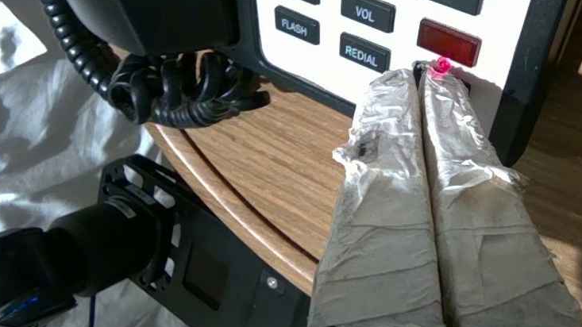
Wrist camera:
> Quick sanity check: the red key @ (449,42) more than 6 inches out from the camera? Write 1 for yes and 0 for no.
0
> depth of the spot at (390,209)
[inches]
Approximately 3.3 inches.
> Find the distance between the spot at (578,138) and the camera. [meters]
Approximately 0.131 meters.
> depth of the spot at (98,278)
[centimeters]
Approximately 53.8 centimeters.
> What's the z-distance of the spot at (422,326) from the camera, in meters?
Approximately 0.068 meters.
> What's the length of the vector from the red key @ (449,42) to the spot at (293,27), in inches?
Approximately 1.8 inches.
